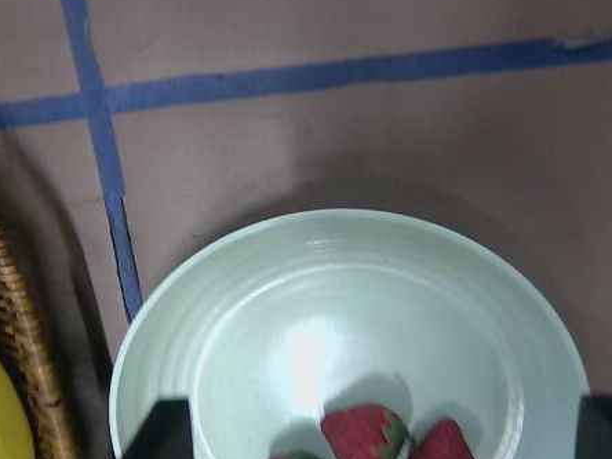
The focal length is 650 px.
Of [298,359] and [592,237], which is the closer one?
[592,237]

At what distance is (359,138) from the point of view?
0.248 metres

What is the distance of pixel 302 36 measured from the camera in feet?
0.788

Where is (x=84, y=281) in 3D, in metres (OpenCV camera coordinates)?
(-0.094, 0.023, 0.279)

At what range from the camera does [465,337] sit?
0.852 feet

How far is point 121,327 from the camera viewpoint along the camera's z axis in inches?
11.16

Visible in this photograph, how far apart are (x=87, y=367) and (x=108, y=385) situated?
12mm

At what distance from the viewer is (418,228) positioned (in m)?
0.236

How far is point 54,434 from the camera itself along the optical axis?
269mm

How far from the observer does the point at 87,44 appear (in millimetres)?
251

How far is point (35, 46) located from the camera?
0.831 ft

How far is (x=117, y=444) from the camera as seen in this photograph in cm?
26.4

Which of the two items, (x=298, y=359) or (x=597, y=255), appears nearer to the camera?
(x=597, y=255)

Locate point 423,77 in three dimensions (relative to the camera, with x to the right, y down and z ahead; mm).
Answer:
(44, -56, 239)

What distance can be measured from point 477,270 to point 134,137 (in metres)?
0.144

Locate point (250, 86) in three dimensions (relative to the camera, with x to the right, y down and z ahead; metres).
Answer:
(-0.021, -0.054, 0.248)

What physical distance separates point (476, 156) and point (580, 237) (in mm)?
53

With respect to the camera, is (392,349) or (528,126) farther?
(392,349)

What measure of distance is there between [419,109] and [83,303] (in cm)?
16.4

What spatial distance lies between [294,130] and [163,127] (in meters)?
0.051

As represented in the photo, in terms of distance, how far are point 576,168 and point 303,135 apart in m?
0.105
